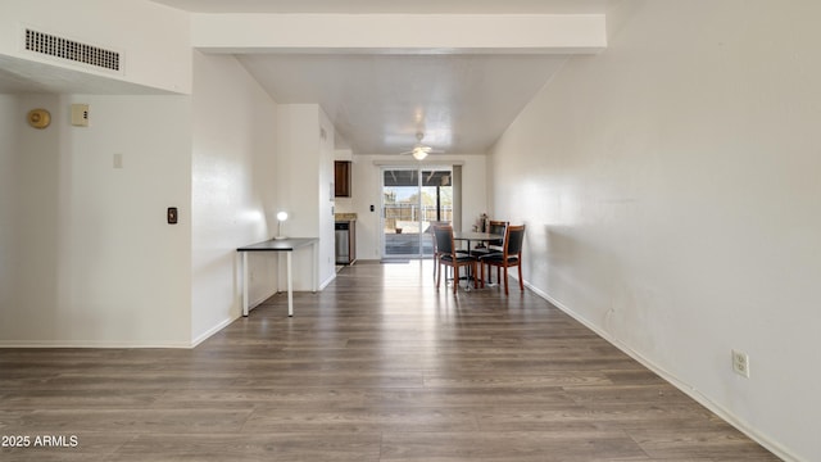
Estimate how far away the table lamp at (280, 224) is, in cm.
431.2
